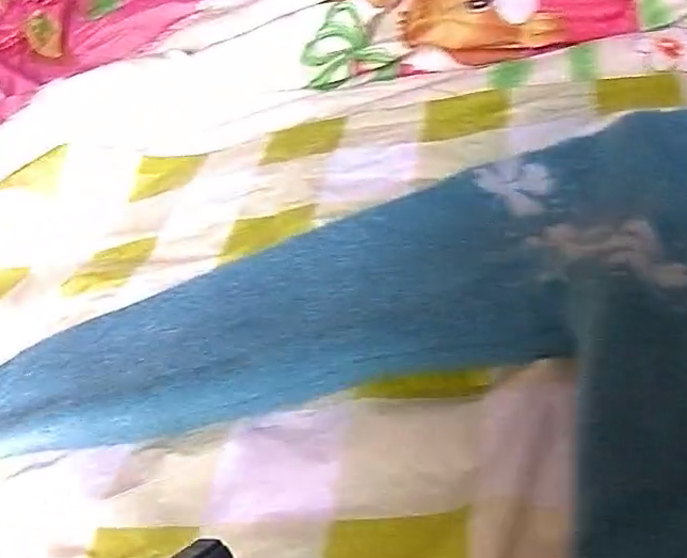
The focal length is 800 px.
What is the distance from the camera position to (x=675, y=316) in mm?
287

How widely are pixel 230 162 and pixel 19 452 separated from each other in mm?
255

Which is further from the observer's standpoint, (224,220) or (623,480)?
(224,220)

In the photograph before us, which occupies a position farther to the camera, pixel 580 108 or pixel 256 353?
pixel 580 108

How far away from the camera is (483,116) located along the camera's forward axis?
490 mm

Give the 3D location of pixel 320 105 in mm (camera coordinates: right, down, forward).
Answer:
(-19, -126, 572)

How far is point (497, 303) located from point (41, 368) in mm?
236

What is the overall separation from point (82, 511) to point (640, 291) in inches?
9.82

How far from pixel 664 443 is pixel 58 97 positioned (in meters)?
0.548

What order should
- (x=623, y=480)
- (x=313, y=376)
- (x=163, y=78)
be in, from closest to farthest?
(x=623, y=480), (x=313, y=376), (x=163, y=78)

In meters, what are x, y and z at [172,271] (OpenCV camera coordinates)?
(-0.100, -0.006, 0.459)

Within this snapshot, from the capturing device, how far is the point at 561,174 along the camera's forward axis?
0.400 m

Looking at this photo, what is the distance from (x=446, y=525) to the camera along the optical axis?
0.256m

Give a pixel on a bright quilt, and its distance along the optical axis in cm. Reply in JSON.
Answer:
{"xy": [299, 138], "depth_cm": 54.2}

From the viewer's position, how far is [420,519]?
0.860 feet

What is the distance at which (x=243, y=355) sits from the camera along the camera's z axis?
1.136 feet

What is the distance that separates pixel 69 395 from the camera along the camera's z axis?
366 millimetres

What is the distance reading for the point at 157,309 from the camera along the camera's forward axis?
1.339ft
